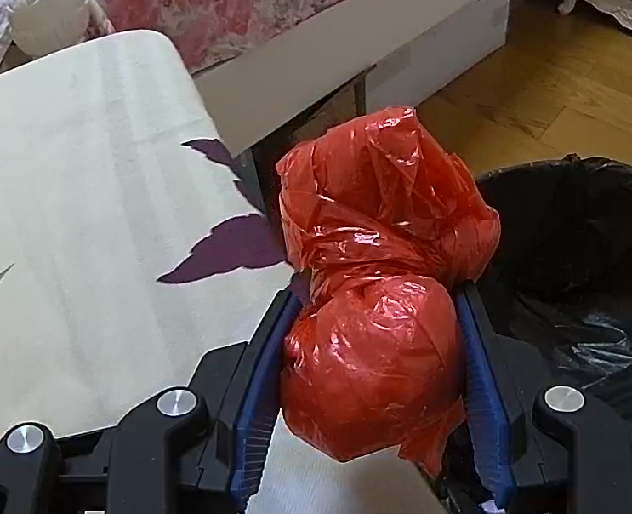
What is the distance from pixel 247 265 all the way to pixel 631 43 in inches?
68.06

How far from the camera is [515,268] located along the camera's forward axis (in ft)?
1.106

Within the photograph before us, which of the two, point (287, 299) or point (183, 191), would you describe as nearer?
point (287, 299)

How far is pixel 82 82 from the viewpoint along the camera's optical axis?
0.916ft

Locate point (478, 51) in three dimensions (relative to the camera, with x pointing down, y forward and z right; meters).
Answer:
(-0.560, 1.308, 0.445)

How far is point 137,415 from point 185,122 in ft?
0.646

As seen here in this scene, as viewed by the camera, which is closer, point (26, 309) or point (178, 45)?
point (26, 309)

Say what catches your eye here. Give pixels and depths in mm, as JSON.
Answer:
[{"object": "red plastic bag", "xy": [379, 282], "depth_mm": 103}]

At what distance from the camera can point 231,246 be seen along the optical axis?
196mm

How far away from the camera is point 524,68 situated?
1.322 meters

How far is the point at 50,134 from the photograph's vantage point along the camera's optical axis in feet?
0.814

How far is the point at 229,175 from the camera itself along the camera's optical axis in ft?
0.728

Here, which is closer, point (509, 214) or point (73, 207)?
point (73, 207)

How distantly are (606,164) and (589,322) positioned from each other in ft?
0.389

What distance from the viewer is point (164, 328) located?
173 mm

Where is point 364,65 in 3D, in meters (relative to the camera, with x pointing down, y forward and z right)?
(-0.359, 0.938, 0.089)

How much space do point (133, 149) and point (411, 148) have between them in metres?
0.169

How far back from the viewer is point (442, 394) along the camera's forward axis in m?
0.094
